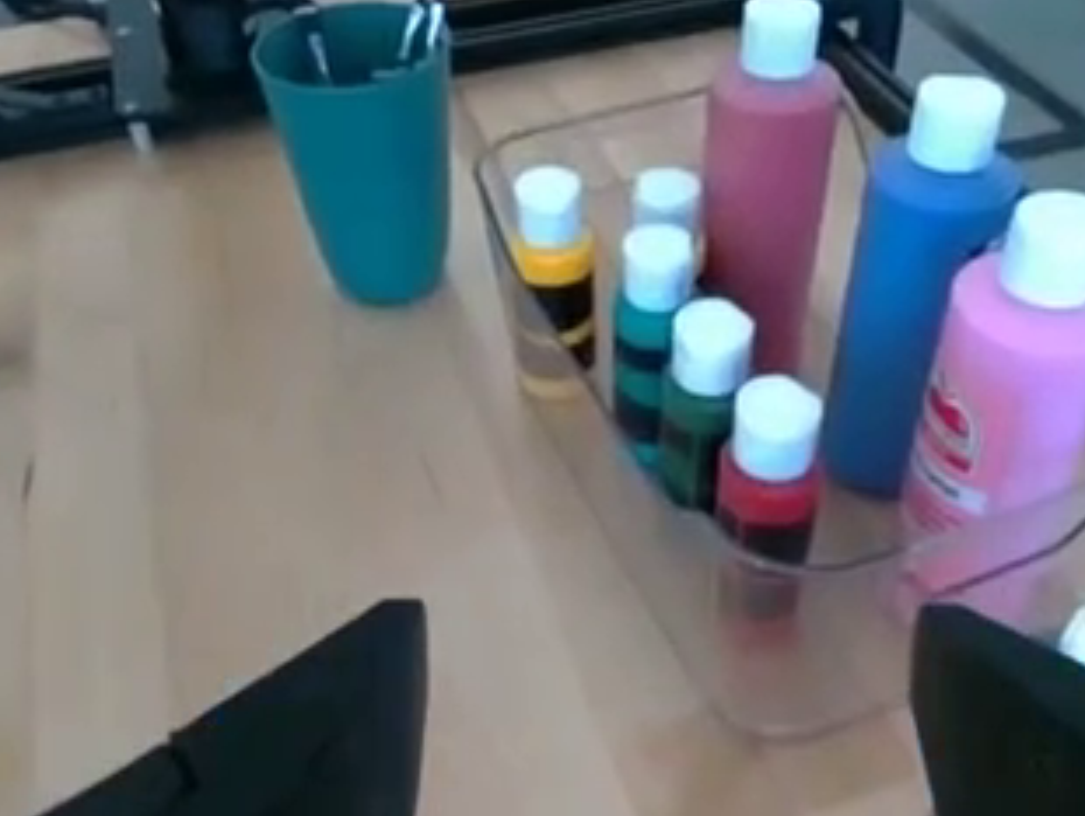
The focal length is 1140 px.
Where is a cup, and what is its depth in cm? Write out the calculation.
Position in the image: (365, 120)
Opposite edges: (333, 4), (429, 293)
Size in the image = sqrt((429 - 333)**2 + (293 - 4)**2) = 305 px
Real size ~ 13.8 cm
Depth = focal length * real size / size in the image = 1140 * 13.8 / 305 = 51.6 cm
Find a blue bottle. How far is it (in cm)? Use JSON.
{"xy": [943, 180], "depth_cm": 36.6}
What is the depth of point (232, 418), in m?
0.508
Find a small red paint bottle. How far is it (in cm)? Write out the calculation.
Position in the image: (771, 467)
Opposite edges: (720, 495), (818, 502)
Size in the image = sqrt((818 - 720)**2 + (502 - 495)**2) = 98 px
Real size ~ 3.1 cm
Depth = focal length * real size / size in the image = 1140 * 3.1 / 98 = 36.1 cm
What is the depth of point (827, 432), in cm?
46.1
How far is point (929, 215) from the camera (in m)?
0.367
